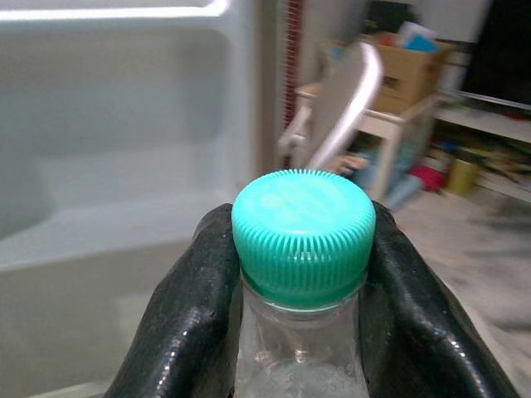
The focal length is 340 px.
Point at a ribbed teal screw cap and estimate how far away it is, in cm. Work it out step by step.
Position in the image: (303, 223)
Edge pixels: (234, 239), (372, 239)
Size in the image = 372 − 234 = 138 px
Actual size ≈ 2.9 cm
Distance = focal length × actual size ÷ size in the image = 340 × 2.9 ÷ 138 = 7.1 cm
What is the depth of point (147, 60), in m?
0.304
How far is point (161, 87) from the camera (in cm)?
33.0
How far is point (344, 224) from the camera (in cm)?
6.6
